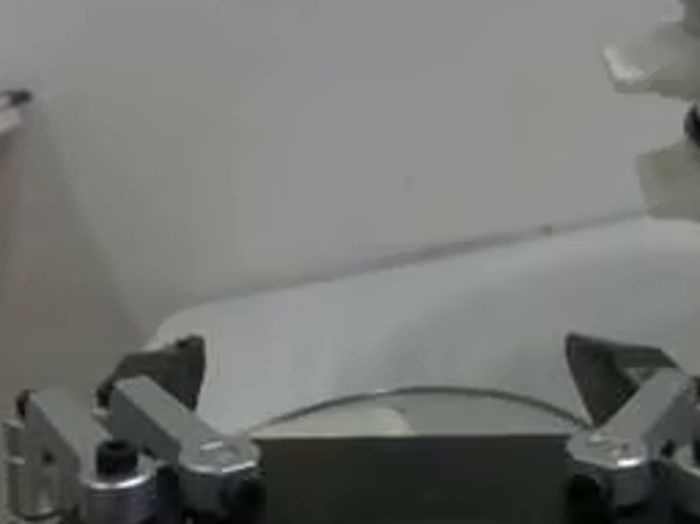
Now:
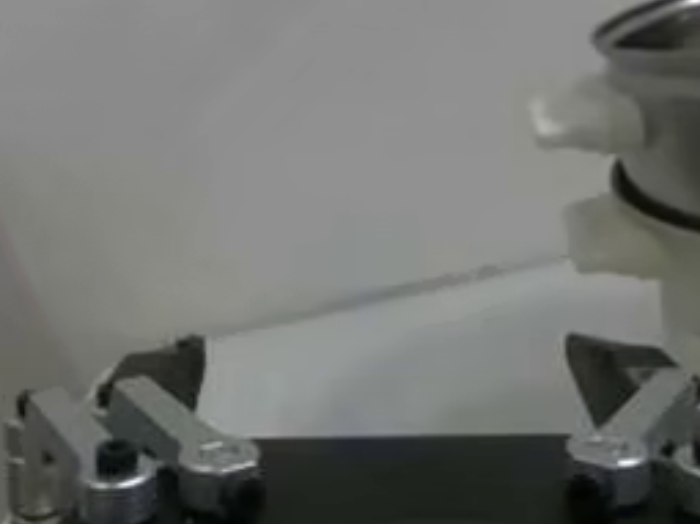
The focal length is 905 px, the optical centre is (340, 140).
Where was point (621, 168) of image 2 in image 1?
[697, 117]
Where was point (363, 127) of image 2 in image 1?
[423, 83]
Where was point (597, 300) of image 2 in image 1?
[657, 258]
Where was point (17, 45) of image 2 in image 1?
out of view
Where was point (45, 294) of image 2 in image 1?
[107, 244]
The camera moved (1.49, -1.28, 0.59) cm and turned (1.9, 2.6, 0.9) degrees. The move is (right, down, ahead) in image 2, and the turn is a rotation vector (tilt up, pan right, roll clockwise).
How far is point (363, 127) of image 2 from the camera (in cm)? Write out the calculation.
Same point in image 1: (423, 83)
Lens distortion: small
With the camera's turn undone = (423, 83) rotated by (-1.9, -2.6, -0.9) degrees = (381, 112)
Disparity in x = 381 − 363 = 18 px
Pixels from centre = 381 − 340 = 41 px
Depth = (focal length × move right − pixels from centre × move ahead) ÷ disparity = (905 × 1.49 − 41 × 0.59) ÷ 18 = (1348.45 − 24.19) ÷ 18 = 1324.26 ÷ 18 = 73.6 cm
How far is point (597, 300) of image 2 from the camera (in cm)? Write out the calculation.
Same point in image 1: (657, 258)
Lens distortion: small
With the camera's turn undone = (657, 258) rotated by (-1.9, -2.6, -0.9) degrees = (615, 282)
Disparity in x = 615 − 597 = 18 px
Pixels from centre = 615 − 340 = 275 px
Depth = (focal length × move right − pixels from centre × move ahead) ÷ disparity = (905 × 1.49 − 275 × 0.59) ÷ 18 = (1348.45 − 162.25) ÷ 18 = 1186.2 ÷ 18 = 65.9 cm
